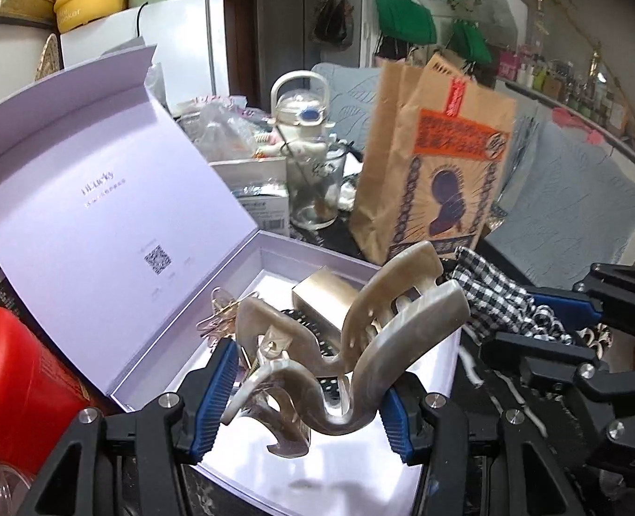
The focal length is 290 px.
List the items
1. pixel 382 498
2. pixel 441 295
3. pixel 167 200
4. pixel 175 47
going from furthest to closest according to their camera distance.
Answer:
1. pixel 175 47
2. pixel 167 200
3. pixel 382 498
4. pixel 441 295

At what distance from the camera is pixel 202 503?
147 mm

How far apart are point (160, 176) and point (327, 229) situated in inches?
9.47

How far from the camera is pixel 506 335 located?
9.3cm

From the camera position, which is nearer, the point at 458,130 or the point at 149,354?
the point at 149,354

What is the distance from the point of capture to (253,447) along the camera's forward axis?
187mm

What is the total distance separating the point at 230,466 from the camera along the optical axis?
172 mm

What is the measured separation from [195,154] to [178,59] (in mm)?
669

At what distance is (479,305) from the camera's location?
0.319ft

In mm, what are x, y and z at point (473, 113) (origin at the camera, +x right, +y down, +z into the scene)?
(152, -140, 221)

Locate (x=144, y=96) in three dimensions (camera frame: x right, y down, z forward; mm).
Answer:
(-181, -176, 231)

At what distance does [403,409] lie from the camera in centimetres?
7.4

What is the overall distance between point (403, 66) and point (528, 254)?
754mm

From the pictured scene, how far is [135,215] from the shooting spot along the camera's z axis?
0.672 ft

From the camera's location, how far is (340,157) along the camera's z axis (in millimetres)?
413

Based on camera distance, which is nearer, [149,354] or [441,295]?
[441,295]

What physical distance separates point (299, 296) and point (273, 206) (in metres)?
0.133

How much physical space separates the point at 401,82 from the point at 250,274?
25.0cm

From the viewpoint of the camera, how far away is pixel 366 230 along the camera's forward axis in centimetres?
34.6

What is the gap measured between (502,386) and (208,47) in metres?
1.025

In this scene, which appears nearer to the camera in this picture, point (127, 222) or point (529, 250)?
point (127, 222)

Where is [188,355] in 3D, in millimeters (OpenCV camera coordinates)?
(-119, 91, 237)

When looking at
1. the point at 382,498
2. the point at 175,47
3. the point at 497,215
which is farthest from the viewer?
the point at 497,215
